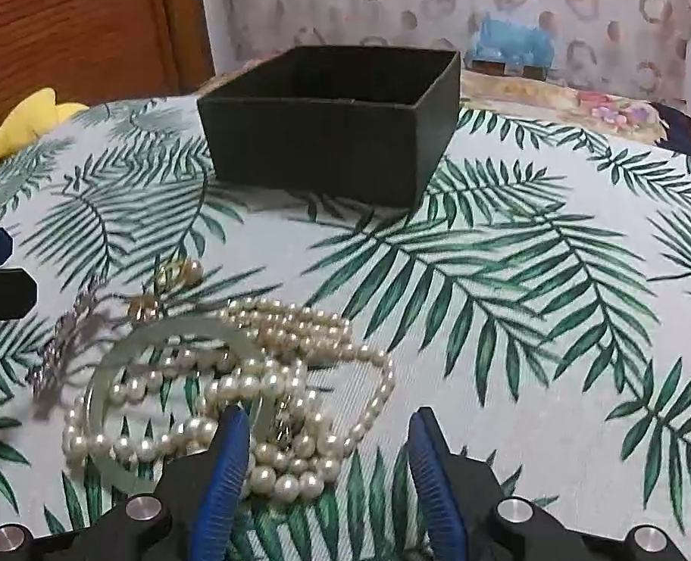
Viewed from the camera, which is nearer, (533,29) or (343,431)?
(343,431)

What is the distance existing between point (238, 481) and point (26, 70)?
1.164 m

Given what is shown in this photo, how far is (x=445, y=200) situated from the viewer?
24.8cm

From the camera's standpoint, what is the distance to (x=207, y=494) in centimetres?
8.1

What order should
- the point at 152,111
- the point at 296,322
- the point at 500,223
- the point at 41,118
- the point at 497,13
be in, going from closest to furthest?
the point at 296,322
the point at 500,223
the point at 152,111
the point at 41,118
the point at 497,13

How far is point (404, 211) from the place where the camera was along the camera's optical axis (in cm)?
24.2

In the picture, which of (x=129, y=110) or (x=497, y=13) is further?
(x=497, y=13)

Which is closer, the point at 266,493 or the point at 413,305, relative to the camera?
the point at 266,493

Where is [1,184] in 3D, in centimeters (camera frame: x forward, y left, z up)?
(34.6, 32.2, 9.6)

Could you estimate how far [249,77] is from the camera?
285 mm

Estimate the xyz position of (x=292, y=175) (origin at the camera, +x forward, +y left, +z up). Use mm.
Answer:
(256, 30, 59)

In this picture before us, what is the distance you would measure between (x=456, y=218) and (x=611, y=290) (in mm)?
86

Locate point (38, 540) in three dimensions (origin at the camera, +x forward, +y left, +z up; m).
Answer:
(0.063, 0.057, -0.048)

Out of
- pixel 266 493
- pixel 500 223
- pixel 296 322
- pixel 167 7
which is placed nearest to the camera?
pixel 266 493

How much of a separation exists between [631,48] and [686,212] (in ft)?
6.225

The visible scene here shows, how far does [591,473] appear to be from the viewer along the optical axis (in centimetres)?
12.6

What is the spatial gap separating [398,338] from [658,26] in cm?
209.9

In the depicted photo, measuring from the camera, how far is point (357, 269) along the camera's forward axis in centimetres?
20.9

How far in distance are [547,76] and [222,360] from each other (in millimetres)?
2055

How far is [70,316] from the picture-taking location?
18.6 centimetres

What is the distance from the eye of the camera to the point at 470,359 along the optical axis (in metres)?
0.166

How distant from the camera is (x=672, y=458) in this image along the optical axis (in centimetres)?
12.4

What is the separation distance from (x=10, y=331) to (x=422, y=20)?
2.096m
